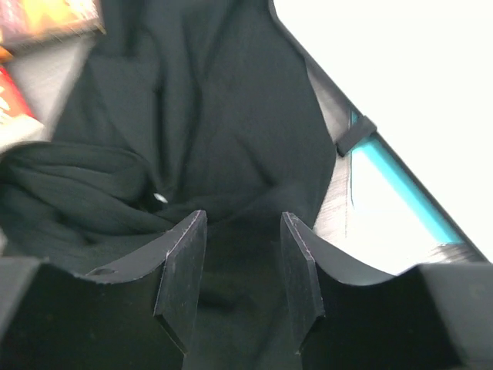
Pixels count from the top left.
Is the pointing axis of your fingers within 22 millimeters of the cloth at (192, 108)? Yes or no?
No.
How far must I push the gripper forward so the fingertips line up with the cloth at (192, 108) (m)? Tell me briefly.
The approach-axis offset between the TCP and the cloth at (192, 108) is 0.111 meters.
